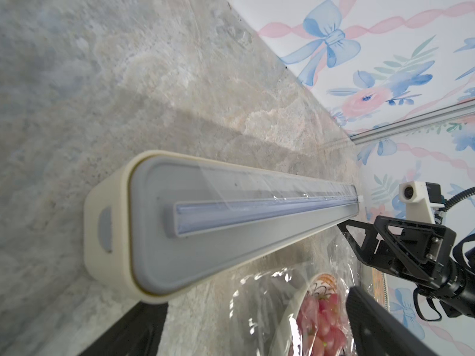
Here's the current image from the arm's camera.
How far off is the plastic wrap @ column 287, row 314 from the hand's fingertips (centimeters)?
11.3
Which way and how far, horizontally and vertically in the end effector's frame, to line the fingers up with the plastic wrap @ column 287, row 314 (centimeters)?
2.7 to the right, 9.7 down
